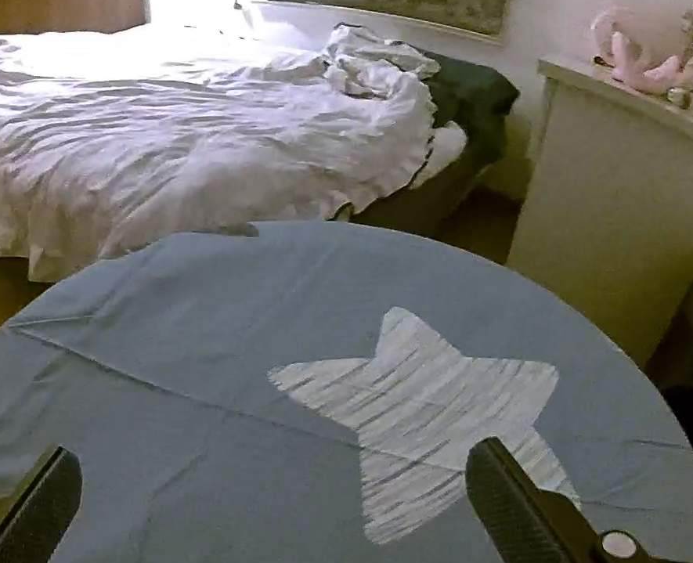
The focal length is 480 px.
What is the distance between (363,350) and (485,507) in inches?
10.53

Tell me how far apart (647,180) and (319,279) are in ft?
2.097

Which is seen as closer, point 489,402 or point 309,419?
point 309,419

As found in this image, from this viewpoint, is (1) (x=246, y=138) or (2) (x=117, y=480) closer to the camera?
(2) (x=117, y=480)

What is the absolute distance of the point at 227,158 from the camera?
733 millimetres

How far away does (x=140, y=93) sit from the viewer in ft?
4.562

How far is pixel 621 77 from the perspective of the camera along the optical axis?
90.9cm

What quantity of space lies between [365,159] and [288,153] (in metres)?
0.203

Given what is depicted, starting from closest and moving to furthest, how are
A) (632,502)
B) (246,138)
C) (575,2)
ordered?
1. (632,502)
2. (246,138)
3. (575,2)

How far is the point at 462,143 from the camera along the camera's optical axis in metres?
1.410

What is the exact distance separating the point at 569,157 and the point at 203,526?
79.6cm

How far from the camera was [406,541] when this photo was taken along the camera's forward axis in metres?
0.241

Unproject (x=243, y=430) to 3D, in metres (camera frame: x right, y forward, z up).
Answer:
(-0.062, 0.284, -0.092)

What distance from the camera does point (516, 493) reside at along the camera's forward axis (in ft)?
0.290

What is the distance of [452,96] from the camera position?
5.065 feet

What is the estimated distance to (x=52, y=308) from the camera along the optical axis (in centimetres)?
32.7

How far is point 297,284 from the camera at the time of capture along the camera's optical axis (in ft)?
1.375

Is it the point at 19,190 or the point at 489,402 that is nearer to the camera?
the point at 489,402

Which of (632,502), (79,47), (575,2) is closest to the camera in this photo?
(632,502)

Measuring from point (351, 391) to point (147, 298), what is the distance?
178mm

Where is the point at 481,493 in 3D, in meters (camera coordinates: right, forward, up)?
(0.033, 0.104, -0.049)

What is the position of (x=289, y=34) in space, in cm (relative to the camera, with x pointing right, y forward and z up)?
(-24.0, 213.2, 120.6)

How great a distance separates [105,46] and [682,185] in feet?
7.357
